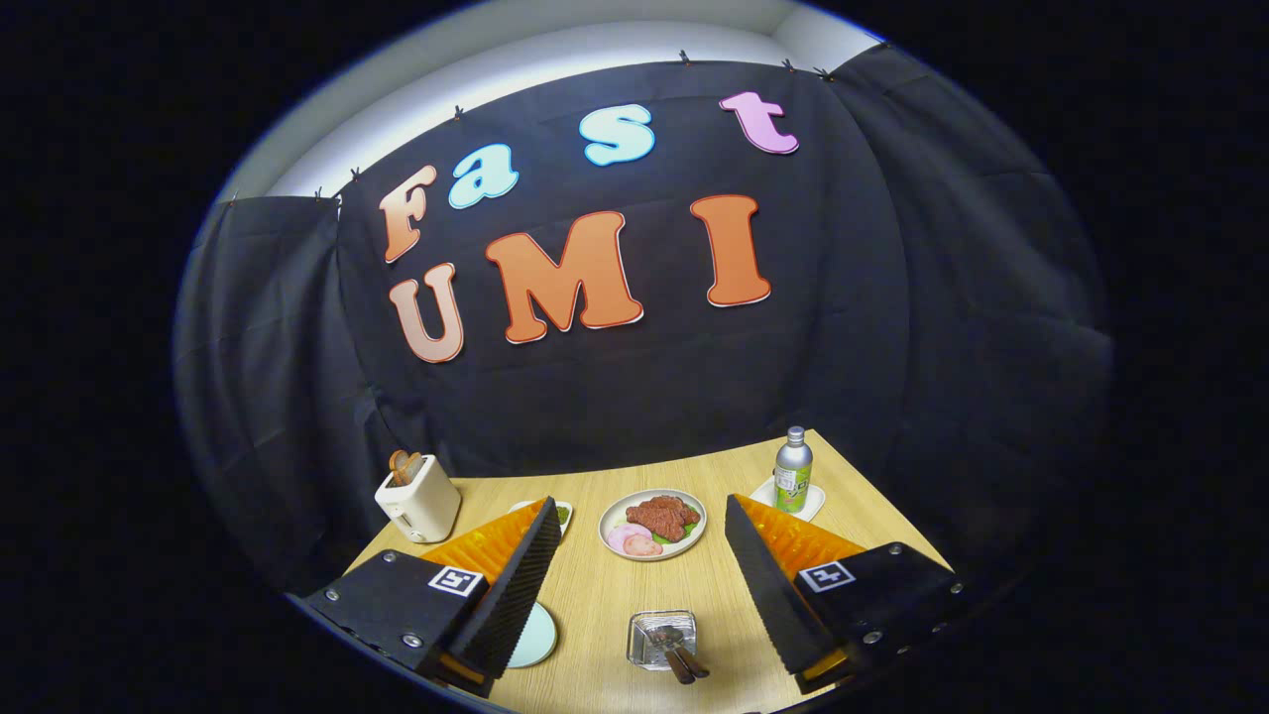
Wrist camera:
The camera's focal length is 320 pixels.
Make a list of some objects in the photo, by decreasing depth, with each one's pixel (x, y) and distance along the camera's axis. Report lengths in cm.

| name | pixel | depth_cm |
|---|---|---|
| orange letter | [403, 295] | 77.0 |
| orange letter | [738, 280] | 72.6 |
| orange letter | [590, 263] | 72.1 |
| orange letter | [407, 200] | 66.7 |
| blue letter | [486, 172] | 64.7 |
| white coaster | [764, 494] | 54.6 |
| white toaster | [424, 510] | 50.0 |
| pink sliced food | [635, 544] | 47.9 |
| green aluminum bottle | [792, 470] | 43.5 |

